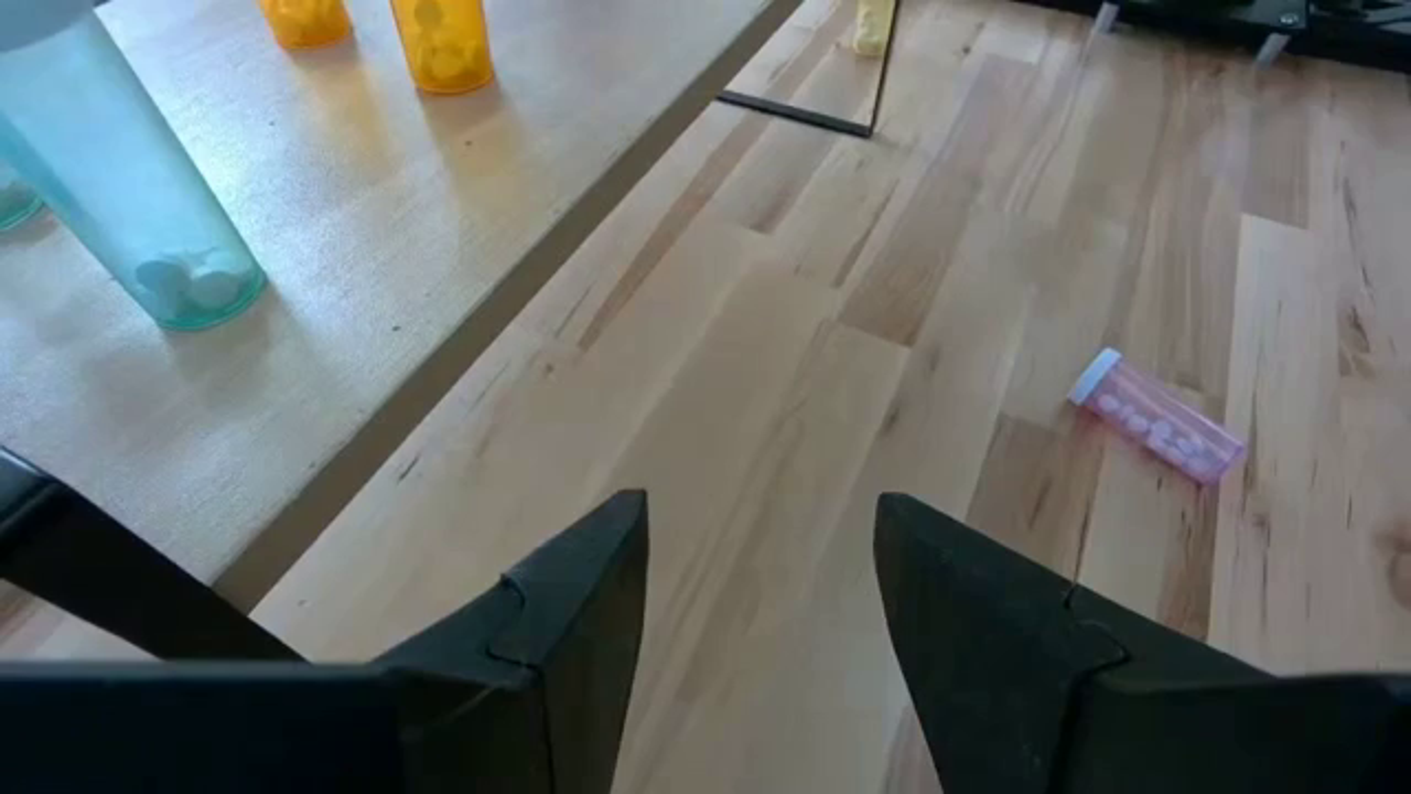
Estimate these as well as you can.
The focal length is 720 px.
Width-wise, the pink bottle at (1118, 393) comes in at 2 centimetres.
